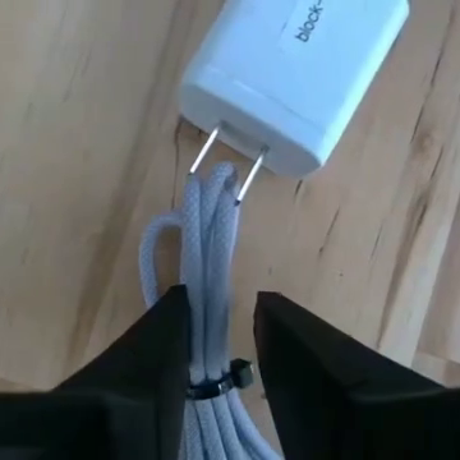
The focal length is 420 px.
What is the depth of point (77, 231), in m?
0.113
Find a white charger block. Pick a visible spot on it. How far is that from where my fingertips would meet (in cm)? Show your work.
Where the fingertips would meet: at (227, 304), depth ~ 10.9 cm
White charger block: at (294, 77), depth ~ 9.1 cm
Ahead = object depth - fingertip depth = 9.1 - 10.9 = -1.8 cm
Right of the fingertips ~ 1.3 cm
Down from the fingertips ~ -5.3 cm
Total distance = sqrt(ahead**2 + right**2 + down**2) = sqrt((-1.8)**2 + 1.3**2 + (-5.3)**2) = 5.7 cm
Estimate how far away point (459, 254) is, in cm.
11.8
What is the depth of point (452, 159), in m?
0.119
